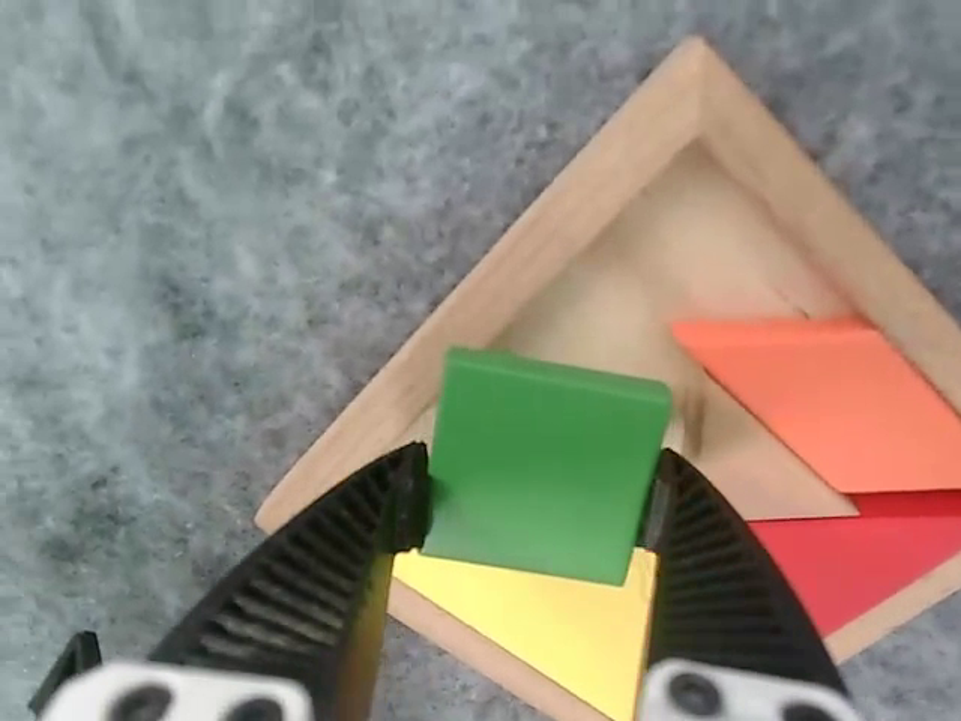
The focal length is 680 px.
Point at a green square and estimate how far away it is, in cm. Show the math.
Pixel: (545, 451)
Edges: (432, 448), (650, 484)
Span in pixels = sqrt((650 - 432)^2 + (484 - 448)^2) = 221 px
Real span: about 3.6 cm
Distance from the camera = focal length * real span / span in pixels = 680 * 3.6 / 221 = 11.1 cm
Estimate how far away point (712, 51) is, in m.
0.104
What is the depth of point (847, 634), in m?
0.150
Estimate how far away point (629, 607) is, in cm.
14.8
